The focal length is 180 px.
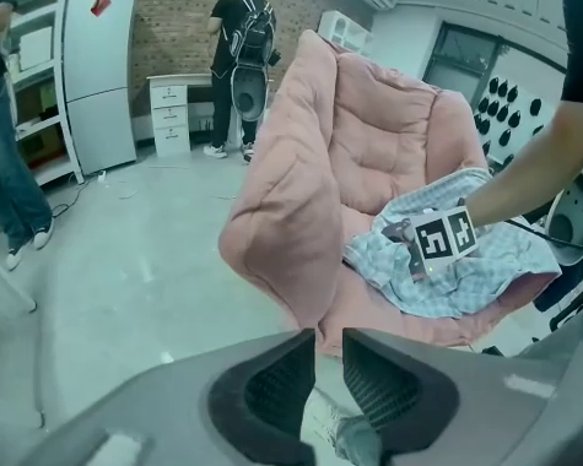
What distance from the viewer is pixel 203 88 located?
162.9cm

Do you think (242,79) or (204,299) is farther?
(242,79)

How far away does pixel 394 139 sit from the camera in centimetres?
49.8

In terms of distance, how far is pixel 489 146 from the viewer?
62.73 inches

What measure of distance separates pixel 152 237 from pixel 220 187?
580 millimetres

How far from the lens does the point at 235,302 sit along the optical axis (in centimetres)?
68.9

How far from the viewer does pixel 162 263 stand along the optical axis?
77.6 cm

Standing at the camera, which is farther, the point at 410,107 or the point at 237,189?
the point at 237,189

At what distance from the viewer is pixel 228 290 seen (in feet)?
2.375

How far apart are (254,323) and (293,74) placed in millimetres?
751

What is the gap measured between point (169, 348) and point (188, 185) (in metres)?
1.083

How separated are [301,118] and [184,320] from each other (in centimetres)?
72.6

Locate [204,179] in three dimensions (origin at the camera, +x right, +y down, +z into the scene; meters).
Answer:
(-0.663, -0.399, 1.351)

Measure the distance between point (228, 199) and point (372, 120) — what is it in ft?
3.177

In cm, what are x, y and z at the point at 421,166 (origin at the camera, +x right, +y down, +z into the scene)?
(40.5, -22.0, 48.1)

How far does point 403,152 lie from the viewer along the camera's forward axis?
490mm

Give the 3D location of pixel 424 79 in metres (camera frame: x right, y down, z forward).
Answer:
(1.962, -2.495, 1.953)

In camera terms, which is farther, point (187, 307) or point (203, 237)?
point (203, 237)

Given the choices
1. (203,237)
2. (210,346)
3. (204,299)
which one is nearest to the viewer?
(210,346)

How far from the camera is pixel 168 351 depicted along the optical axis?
0.518 meters

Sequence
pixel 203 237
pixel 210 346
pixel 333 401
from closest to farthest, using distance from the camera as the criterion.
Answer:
pixel 333 401, pixel 210 346, pixel 203 237

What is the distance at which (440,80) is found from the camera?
5.828ft

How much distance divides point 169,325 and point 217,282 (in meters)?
0.245
